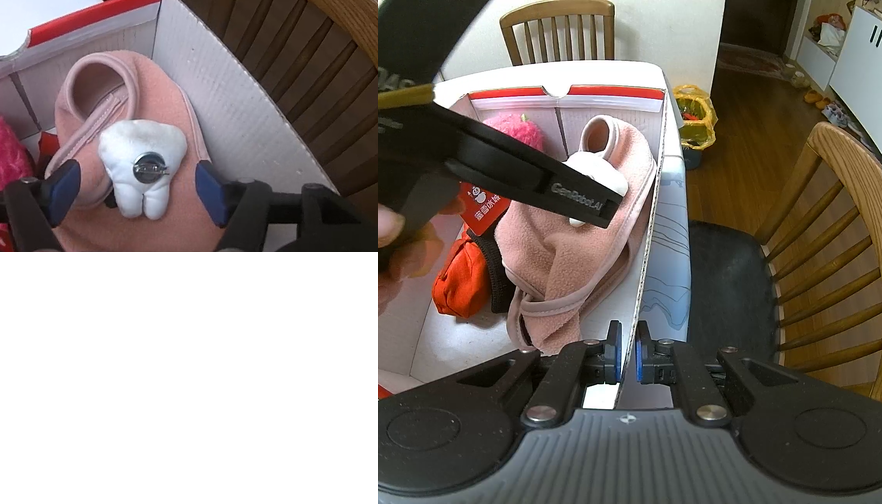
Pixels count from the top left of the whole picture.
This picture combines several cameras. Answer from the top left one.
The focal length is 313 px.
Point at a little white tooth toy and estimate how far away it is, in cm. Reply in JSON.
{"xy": [143, 165], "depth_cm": 15.5}
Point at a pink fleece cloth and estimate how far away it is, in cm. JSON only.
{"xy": [147, 93], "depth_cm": 19.4}
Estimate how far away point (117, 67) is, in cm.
18.2
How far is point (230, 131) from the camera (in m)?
0.17
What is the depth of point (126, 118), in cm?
17.7
